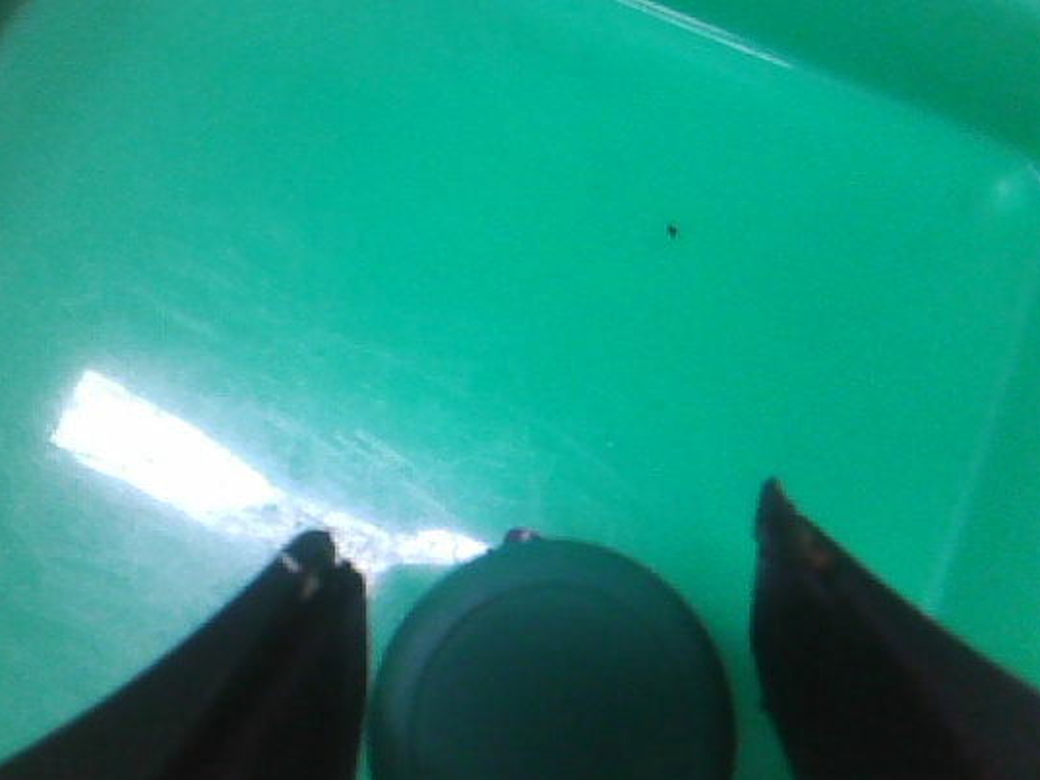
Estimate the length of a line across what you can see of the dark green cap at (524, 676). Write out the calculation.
Physical span ~ 3.8 cm
Endpoints: (378, 676), (727, 676)
Span in the image = 727 - 378 = 349 px
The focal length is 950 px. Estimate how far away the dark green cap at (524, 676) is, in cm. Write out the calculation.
Depth = focal length * physical span / span in the image = 950 * 3.8 / 349 = 10.3 cm
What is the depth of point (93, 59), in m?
0.204
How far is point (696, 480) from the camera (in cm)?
18.7
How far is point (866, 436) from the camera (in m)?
0.192
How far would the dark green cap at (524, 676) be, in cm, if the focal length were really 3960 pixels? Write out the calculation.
Depth = focal length * physical span / span in the image = 3960 * 3.8 / 349 = 43.1 cm
